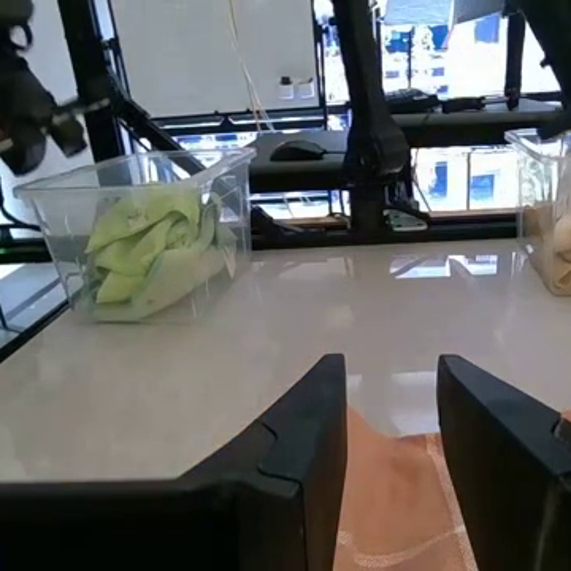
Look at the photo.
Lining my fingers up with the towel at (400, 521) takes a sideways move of 1.7 centimeters to the right.
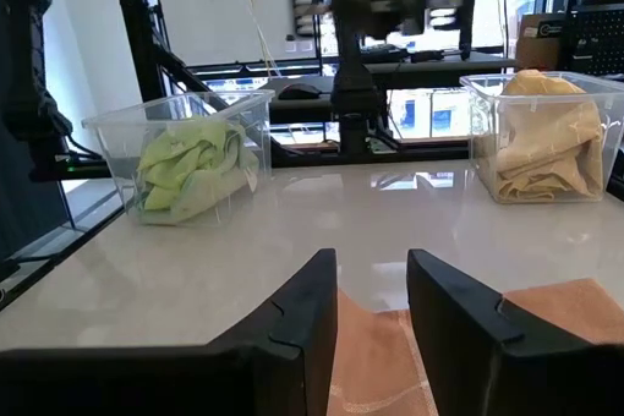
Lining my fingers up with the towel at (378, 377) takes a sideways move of 1.7 centimeters to the right.
